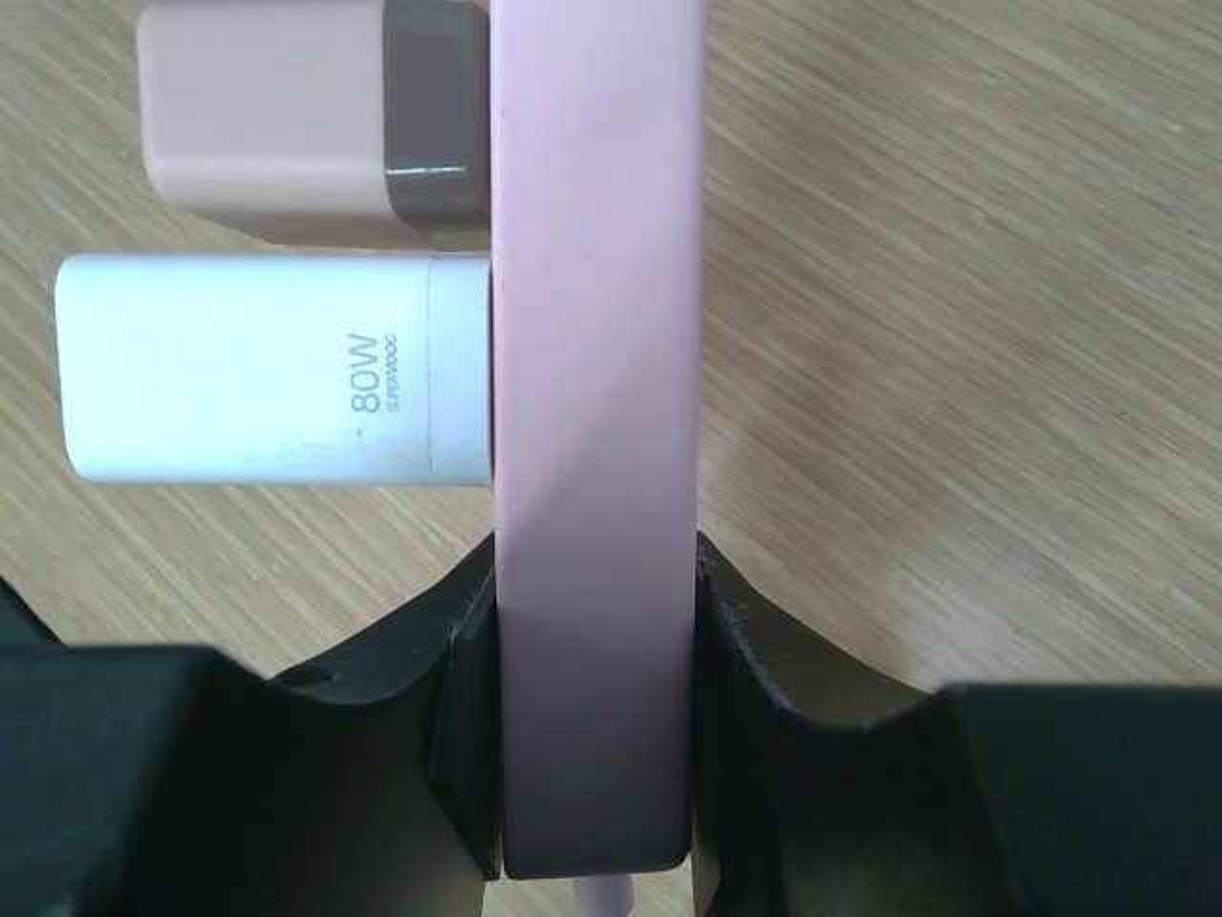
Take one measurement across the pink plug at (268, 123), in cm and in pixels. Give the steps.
Physical size: about 4.3 cm
Opposite edges: (142, 123), (487, 123)
Size in the image = 487 - 142 = 345 px
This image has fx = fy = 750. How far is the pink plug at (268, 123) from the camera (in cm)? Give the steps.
Distance from the camera = focal length * physical size / size in the image = 750 * 4.3 / 345 = 9.3 cm
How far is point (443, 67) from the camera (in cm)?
9.0
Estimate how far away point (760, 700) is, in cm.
6.9
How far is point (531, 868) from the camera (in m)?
0.103
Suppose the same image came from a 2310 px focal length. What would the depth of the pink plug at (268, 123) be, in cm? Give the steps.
Distance from the camera = focal length * physical size / size in the image = 2310 * 4.3 / 345 = 28.8 cm
